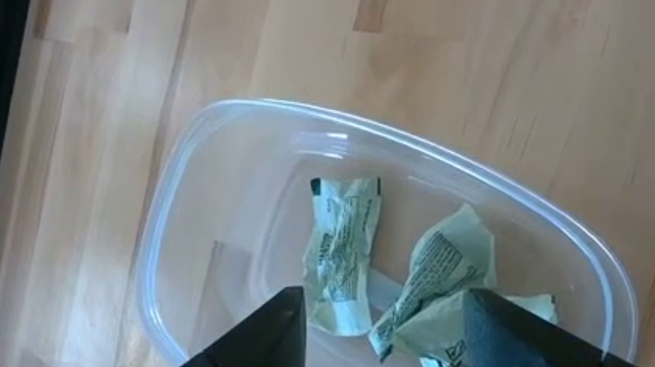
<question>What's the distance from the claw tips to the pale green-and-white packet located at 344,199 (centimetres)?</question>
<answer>The gap is 8 centimetres.</answer>
